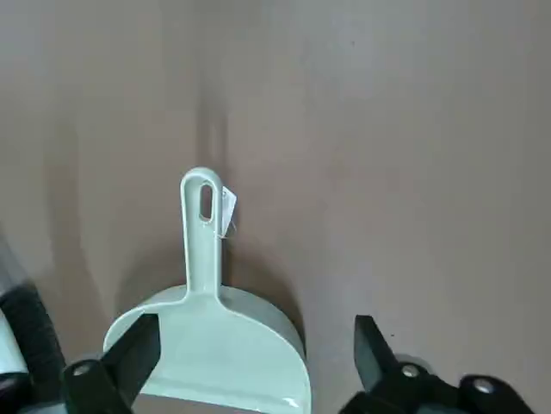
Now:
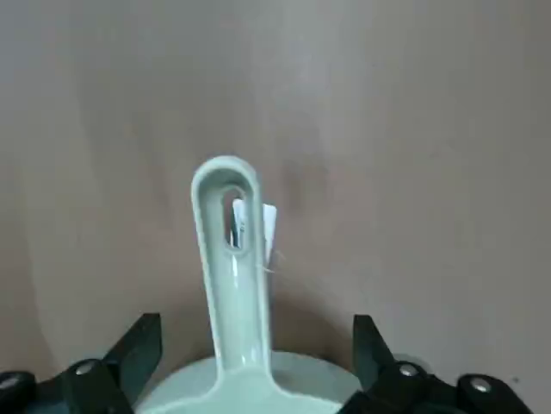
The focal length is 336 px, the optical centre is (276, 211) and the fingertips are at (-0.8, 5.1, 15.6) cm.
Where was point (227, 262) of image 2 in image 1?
[199, 228]
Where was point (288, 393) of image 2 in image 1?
[229, 310]
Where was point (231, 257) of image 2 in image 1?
[202, 225]
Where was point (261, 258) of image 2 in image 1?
[217, 229]
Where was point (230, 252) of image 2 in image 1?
[201, 222]
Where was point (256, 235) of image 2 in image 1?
[216, 216]
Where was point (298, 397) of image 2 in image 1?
[235, 313]
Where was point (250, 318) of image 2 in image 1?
[209, 262]
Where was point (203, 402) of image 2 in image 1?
[175, 305]
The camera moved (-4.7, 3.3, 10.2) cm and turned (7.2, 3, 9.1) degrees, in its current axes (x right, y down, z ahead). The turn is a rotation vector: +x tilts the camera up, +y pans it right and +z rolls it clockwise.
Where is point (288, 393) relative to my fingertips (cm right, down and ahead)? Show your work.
Match in image 1: (229, 310)
Lens distortion: small
With the camera's turn undone = (229, 310) rotated by (-7.2, -3, -9.1) degrees = (229, 367)
Disparity in x = 229 - 288 = -59 px
Pixels from centre = 229 - 276 = -47 px
Depth = (focal length × move right - pixels from centre × move ahead) / disparity = (336 × (-4.7) - (-47) × 10.2) / (-59) = (-1579.2 - (-479.4)) / (-59) = -1099.8 / (-59) = 18.6 cm
Right of the camera = (x - centre x) × depth / focal length = (288 - 276) × 18.6 / 336 = 0.7 cm
Down from the camera = (y - centre y) × depth / focal length = (393 - 211) × 18.6 / 336 = 10.1 cm
From the fingertips = (right, down, depth) - fingertips = (0.7, 10.1, 18.6) - (-0.8, 5.1, 15.6) = (1.5, 5.0, 3.0) cm
Between the fingers? no
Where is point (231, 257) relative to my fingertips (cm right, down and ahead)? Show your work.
Match in image 1: (202, 225)
Lens distortion: small
With the camera's turn undone = (202, 225) rotated by (-7.2, -3, -9.1) degrees = (189, 281)
Disparity in x = 189 - 231 = -42 px
Pixels from centre = 189 - 276 = -87 px
Depth = (focal length × move right - pixels from centre × move ahead) / disparity = (336 × (-4.7) - (-87) × 10.2) / (-42) = (-1579.2 - (-887.4)) / (-42) = -691.8 / (-42) = 16.5 cm
Right of the camera = (x - centre x) × depth / focal length = (231 - 276) × 16.5 / 336 = -2.2 cm
Down from the camera = (y - centre y) × depth / focal length = (257 - 211) × 16.5 / 336 = 2.3 cm
From the fingertips = (right, down, depth) - fingertips = (-2.2, 2.3, 16.5) - (-0.8, 5.1, 15.6) = (-1.4, -2.8, 0.9) cm
Between the fingers? no
